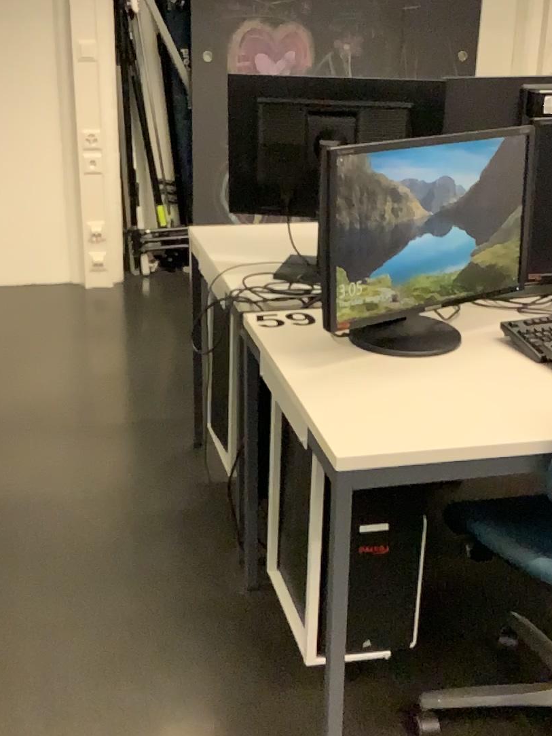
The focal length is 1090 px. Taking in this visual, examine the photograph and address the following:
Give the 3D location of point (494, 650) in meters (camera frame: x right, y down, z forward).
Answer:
(0.51, 0.66, 2.53)

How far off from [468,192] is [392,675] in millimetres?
1071

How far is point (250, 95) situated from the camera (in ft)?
9.17

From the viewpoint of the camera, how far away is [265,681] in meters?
2.41

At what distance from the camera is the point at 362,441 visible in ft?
6.20

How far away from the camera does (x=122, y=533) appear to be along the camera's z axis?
9.87 feet

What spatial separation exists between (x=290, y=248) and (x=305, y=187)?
256 mm

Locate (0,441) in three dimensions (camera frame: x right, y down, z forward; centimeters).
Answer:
(-90, 24, 356)

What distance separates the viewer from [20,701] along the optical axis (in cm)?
232

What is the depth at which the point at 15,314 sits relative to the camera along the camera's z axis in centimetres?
482

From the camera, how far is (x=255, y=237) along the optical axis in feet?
10.1

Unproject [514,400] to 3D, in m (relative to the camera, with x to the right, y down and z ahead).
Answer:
(0.45, 0.06, 2.05)

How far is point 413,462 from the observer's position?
1.85 m

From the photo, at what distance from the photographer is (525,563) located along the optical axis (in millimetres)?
2037

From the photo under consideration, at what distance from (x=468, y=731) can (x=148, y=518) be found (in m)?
1.18

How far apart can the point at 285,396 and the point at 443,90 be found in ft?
3.36
